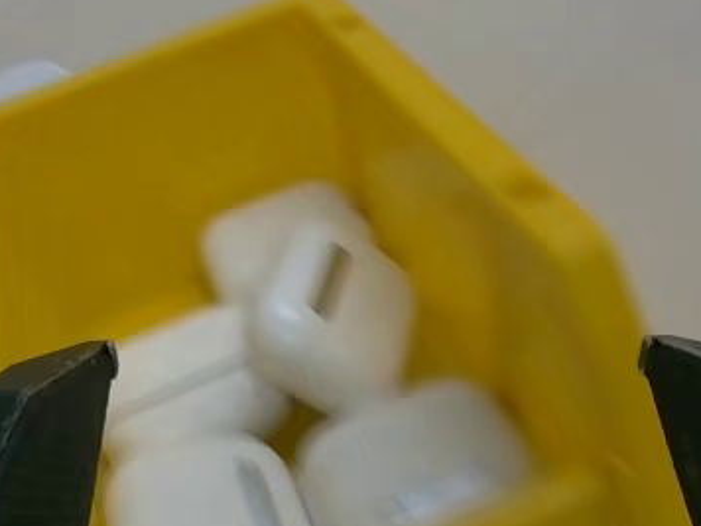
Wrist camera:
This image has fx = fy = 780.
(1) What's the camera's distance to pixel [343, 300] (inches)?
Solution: 7.9
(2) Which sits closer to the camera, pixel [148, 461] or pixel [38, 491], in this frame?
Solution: pixel [38, 491]
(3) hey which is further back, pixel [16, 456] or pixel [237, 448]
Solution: pixel [237, 448]
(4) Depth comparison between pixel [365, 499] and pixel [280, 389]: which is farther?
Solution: pixel [280, 389]
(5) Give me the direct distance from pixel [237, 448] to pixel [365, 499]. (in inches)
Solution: 1.4
